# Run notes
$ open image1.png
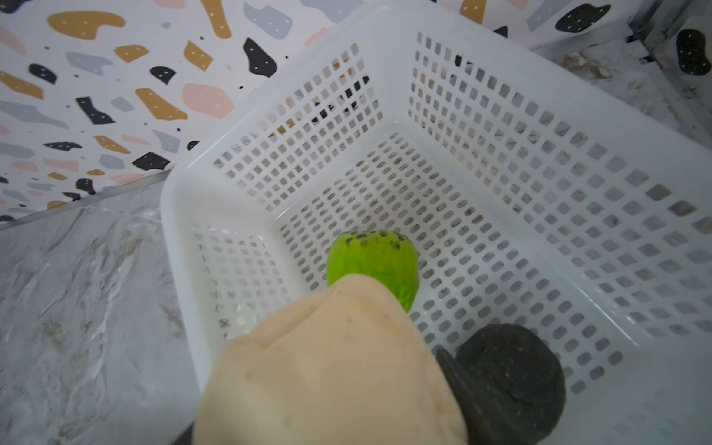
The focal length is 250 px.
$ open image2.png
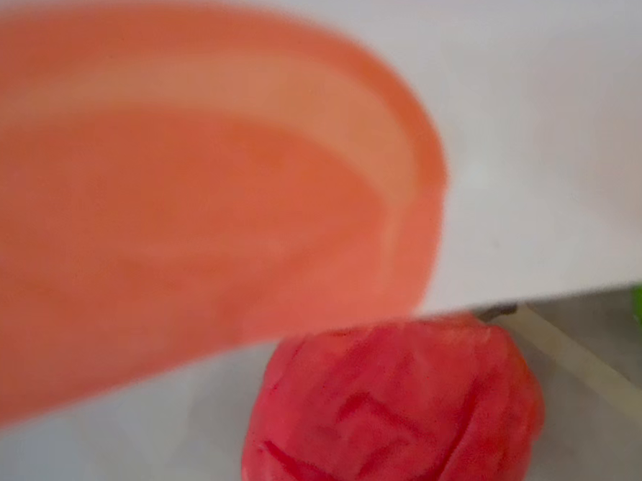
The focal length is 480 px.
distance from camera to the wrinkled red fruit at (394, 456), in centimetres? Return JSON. {"value_cm": 9.8}
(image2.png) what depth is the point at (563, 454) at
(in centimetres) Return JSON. {"value_cm": 12.2}
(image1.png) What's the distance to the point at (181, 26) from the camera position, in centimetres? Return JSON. {"value_cm": 24.1}
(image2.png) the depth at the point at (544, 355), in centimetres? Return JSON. {"value_cm": 13.2}
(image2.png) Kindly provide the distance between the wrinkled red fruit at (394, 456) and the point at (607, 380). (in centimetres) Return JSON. {"value_cm": 7.0}
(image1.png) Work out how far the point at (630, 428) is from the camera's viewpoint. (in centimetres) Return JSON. {"value_cm": 15.7}
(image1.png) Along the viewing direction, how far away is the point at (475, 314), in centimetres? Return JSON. {"value_cm": 20.1}
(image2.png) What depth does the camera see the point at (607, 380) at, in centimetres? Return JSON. {"value_cm": 12.0}
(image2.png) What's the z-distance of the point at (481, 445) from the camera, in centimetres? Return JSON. {"value_cm": 9.6}
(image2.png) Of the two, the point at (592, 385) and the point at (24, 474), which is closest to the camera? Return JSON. {"value": "point at (592, 385)"}
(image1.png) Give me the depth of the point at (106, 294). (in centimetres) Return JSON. {"value_cm": 34.1}
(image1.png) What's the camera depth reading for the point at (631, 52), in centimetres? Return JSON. {"value_cm": 23.3}
